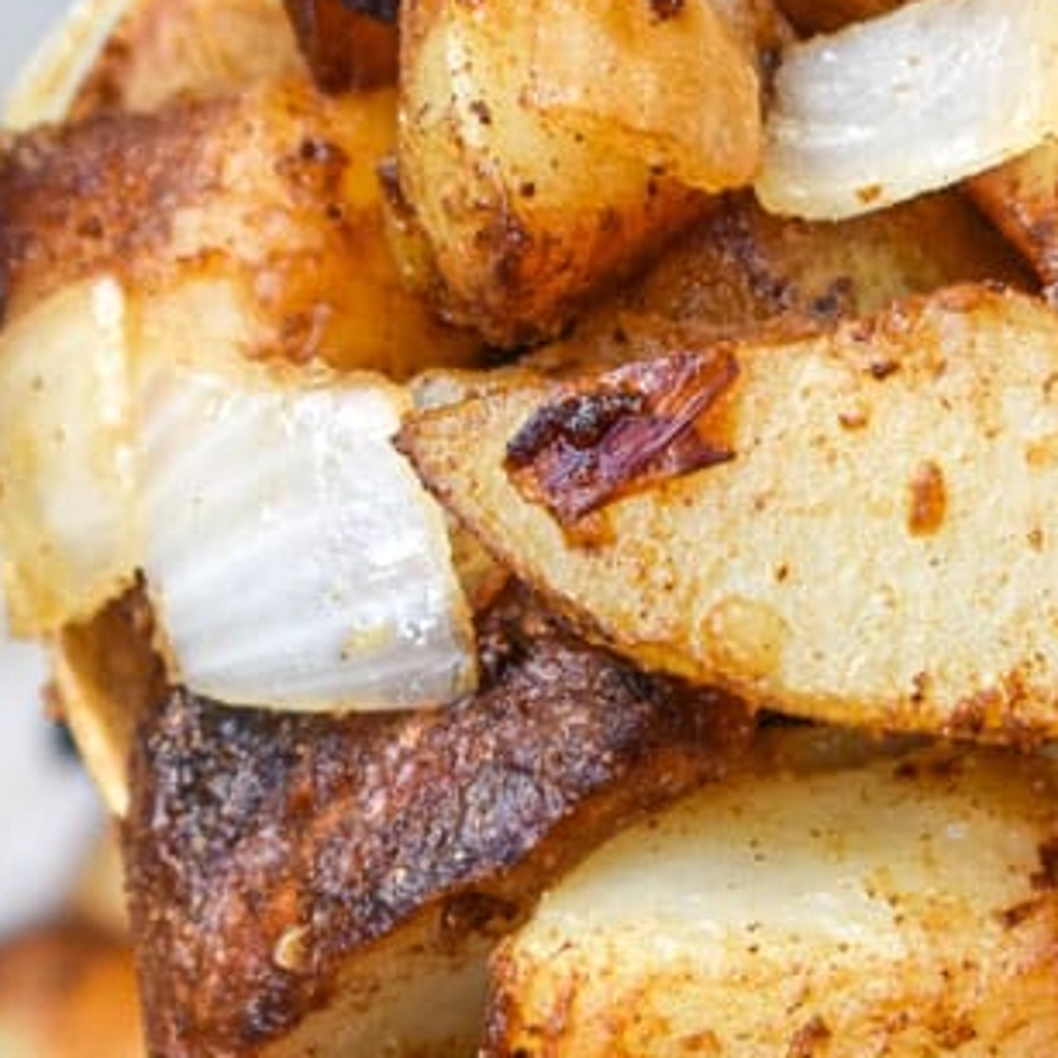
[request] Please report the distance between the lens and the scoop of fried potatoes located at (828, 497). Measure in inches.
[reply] Depth: 7.2in.
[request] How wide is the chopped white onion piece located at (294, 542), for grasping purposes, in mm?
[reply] I'd put it at 10mm.
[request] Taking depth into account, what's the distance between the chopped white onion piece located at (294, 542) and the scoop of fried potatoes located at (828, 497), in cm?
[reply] It comes to 2.0cm.
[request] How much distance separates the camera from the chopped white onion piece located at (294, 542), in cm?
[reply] 18.9cm.
